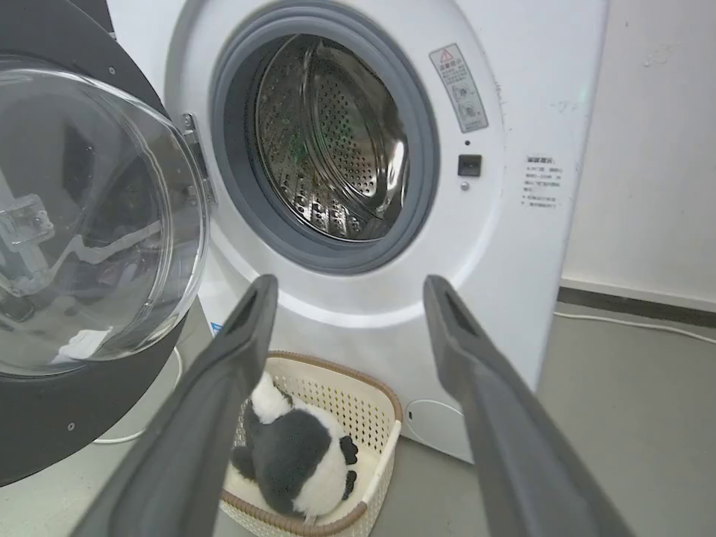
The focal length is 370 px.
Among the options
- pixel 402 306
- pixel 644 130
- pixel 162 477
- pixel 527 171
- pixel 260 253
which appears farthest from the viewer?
pixel 644 130

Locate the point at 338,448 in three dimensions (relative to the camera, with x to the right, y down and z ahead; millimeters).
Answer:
(-27, 256, 520)

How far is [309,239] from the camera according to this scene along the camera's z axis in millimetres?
586

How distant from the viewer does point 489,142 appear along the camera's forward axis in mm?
356

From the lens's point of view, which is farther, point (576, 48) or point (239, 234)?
point (239, 234)

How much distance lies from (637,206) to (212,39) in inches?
32.95

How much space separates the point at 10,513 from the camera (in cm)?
57.3

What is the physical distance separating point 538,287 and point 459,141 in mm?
169

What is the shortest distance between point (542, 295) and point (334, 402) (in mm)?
388

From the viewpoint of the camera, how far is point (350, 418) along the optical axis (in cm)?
62.5

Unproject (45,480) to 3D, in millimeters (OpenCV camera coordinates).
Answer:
(-566, 386, 619)

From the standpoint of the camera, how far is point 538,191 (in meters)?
0.338

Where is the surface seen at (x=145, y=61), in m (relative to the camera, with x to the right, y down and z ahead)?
(-0.296, -0.290, 0.489)

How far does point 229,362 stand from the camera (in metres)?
0.080

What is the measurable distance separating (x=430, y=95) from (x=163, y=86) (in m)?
0.382

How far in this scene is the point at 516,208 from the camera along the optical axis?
355 mm

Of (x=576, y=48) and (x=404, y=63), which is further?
(x=404, y=63)

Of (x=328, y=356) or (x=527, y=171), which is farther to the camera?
(x=328, y=356)

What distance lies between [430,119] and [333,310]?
312 millimetres

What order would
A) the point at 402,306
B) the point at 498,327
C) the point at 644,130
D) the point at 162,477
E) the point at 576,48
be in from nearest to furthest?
the point at 162,477
the point at 576,48
the point at 498,327
the point at 402,306
the point at 644,130

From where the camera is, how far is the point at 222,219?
602 mm

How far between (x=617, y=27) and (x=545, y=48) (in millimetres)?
539

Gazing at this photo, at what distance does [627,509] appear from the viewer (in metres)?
0.520
